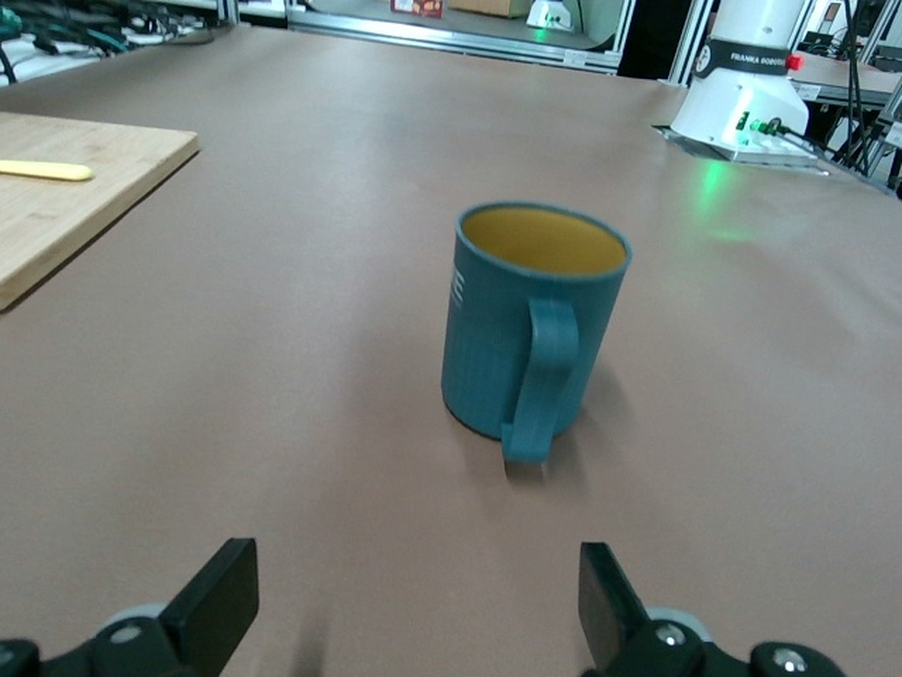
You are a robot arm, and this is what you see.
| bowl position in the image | Bowl not visible. |
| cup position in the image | (529, 325) |
